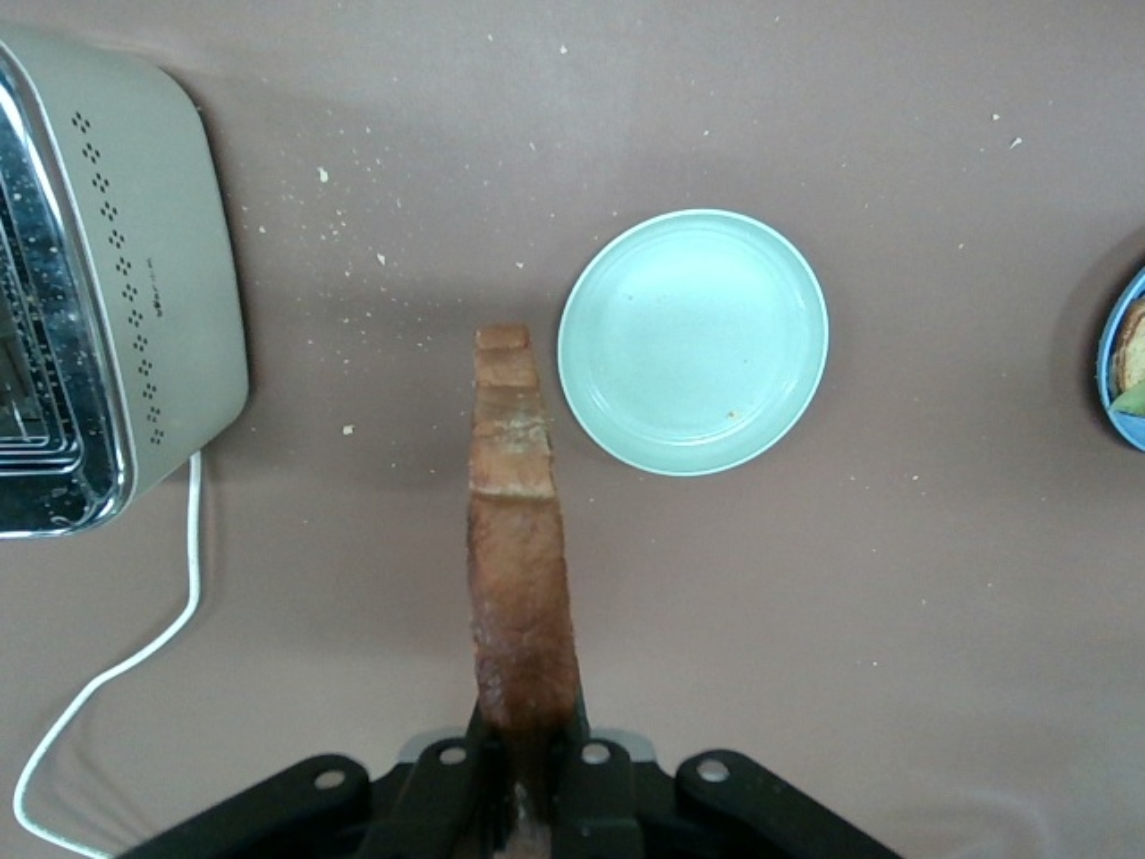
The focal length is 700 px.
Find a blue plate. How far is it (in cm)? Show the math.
Position in the image: (693, 323)
Edge pixels: (559, 342), (827, 342)
Size in the image = 827 - 559 = 268 px
Actual size ~ 19.9 cm
Distance = focal length * actual size / size in the image = 700 * 19.9 / 268 = 52.0 cm
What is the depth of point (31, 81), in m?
0.295
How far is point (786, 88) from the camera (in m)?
0.465
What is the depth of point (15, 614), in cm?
57.8
